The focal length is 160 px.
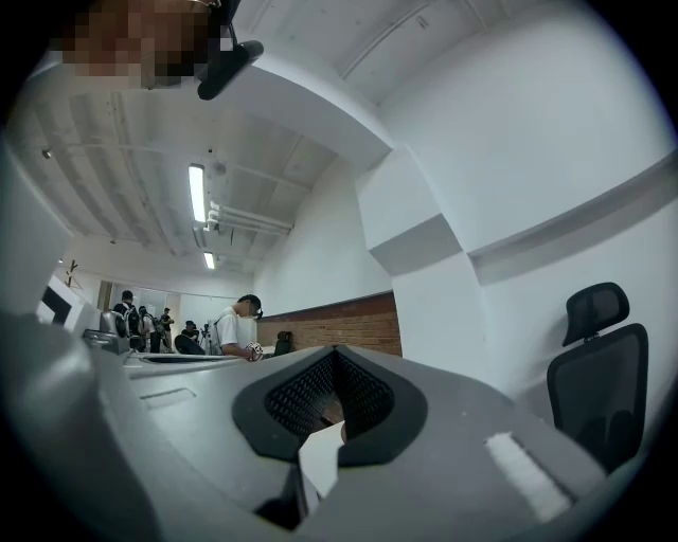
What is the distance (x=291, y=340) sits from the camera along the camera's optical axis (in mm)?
2433

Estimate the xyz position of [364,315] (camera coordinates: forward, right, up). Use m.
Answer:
(1.257, 0.214, -0.378)

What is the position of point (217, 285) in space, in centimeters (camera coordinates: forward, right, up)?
(469.6, -414.1, -53.9)

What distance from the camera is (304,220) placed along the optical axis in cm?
215.8

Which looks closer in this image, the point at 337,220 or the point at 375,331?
the point at 375,331

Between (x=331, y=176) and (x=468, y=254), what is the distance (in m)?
1.67

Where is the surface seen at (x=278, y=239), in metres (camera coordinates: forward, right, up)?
(3.246, -1.288, 0.637)

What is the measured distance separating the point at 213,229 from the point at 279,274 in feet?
4.71

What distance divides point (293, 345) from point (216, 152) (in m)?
2.93

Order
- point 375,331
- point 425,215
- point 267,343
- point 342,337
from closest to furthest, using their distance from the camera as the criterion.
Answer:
point 425,215 → point 375,331 → point 342,337 → point 267,343

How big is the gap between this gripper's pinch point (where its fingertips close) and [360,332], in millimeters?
1276

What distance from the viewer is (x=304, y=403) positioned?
0.216 feet

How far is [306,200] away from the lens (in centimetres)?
221.2

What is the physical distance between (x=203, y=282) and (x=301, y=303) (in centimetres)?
480.9

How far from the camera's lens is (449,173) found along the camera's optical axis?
636mm

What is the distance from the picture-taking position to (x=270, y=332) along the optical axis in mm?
3548

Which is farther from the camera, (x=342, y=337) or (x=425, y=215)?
(x=342, y=337)

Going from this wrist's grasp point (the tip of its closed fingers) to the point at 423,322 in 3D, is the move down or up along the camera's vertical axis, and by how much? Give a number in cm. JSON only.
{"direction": "down", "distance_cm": 20.1}

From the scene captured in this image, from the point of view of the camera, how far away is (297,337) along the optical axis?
2274mm

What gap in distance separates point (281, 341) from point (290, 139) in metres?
2.89

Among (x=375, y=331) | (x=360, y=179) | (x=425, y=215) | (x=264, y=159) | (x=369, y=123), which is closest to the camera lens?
(x=425, y=215)

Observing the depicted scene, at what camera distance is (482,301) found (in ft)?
1.92

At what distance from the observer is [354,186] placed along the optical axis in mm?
1339

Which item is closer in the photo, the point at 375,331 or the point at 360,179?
the point at 360,179

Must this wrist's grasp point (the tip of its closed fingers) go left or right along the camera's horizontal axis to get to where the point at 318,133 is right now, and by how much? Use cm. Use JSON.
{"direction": "left", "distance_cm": 9.5}

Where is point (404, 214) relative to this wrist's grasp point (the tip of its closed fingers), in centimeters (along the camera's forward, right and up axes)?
(56.6, 30.4, 30.4)

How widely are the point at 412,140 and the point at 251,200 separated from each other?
8.334 feet
